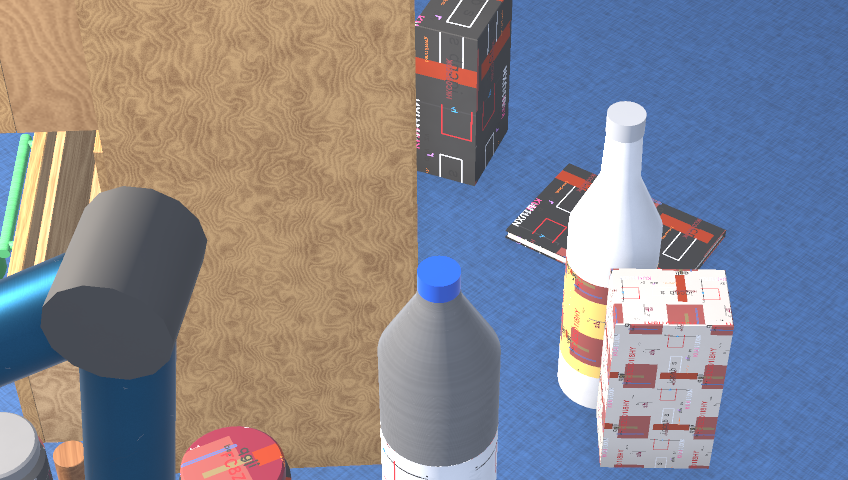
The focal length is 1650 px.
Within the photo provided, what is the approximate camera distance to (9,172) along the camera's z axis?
5.476ft

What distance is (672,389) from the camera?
1.318 metres

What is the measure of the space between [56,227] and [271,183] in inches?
13.41

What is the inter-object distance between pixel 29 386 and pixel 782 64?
0.897 meters

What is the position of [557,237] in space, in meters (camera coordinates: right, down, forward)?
(0.128, -0.002, 1.580)

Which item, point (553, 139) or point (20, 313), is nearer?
point (20, 313)

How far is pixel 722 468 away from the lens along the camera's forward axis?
1387mm

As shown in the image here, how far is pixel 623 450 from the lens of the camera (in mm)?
1372

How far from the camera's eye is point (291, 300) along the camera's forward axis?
1252 mm

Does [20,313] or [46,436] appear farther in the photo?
[46,436]

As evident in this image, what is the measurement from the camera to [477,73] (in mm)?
1552

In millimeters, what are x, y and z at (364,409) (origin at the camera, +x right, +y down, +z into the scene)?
(-49, 138, 1343)

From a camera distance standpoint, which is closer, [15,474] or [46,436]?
[15,474]

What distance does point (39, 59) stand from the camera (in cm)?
111.7

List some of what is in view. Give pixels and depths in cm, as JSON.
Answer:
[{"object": "cylinder", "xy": [69, 461], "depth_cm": 135.6}]

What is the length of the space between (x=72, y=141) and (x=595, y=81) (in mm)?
571

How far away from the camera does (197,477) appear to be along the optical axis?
48.91 inches

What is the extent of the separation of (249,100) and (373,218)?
0.139 metres
